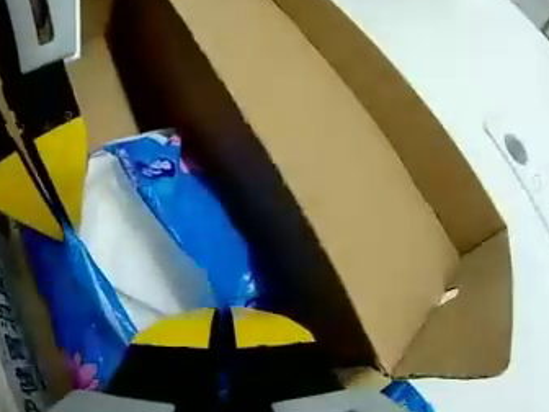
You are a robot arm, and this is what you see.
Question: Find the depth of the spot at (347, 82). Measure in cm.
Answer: ~25.7 centimeters

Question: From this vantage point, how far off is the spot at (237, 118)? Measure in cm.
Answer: ~12.9 centimeters

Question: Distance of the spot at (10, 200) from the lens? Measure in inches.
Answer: ~3.7 inches

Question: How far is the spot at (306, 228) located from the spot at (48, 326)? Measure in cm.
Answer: ~14.2 centimeters

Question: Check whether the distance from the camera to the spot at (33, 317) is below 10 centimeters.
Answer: No

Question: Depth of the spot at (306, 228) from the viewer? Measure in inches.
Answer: ~4.5 inches

